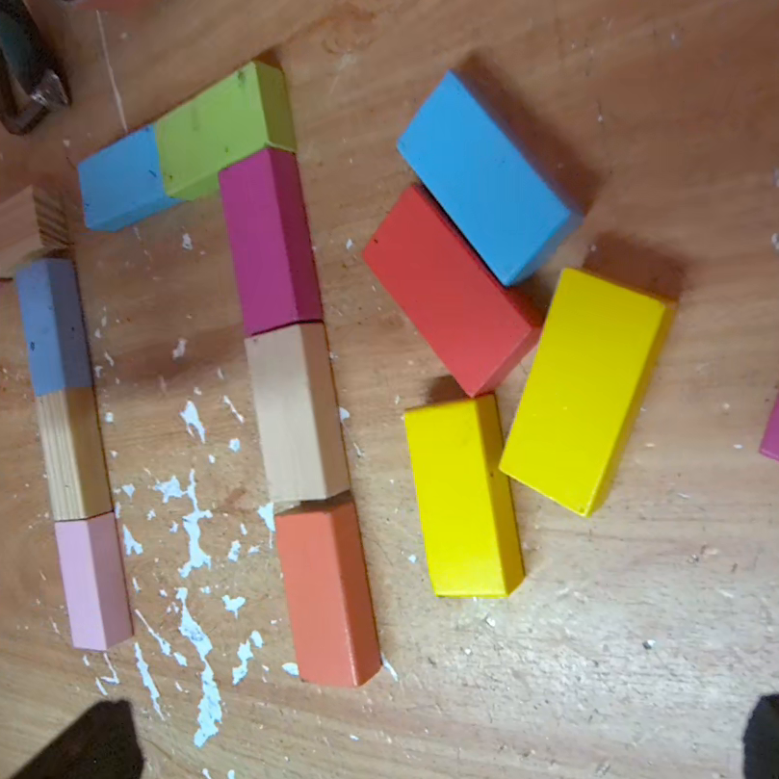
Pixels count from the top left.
Q: Not the length, the width: how wide is the blue block at column 473, row 168, in millimeters?
A: 28 mm
Q: how far is it the red block at column 479, row 324 to the blue block at column 473, row 168
Give it in millimeters.
A: 44 mm
Q: Measure the red block at column 479, row 324 for me, longest side. Give it in millimeters.
A: 63 mm
Q: How long do you think the yellow block at column 608, row 324 is, in millimeters?
A: 60 mm
Q: How broad is the red block at column 479, row 324, in millimeters?
A: 29 mm
Q: 20 mm wide hole, the yellow block at column 608, row 324 pass or not
Return a boolean.
A: false
Q: How long is the blue block at column 473, row 168, in millimeters?
A: 61 mm
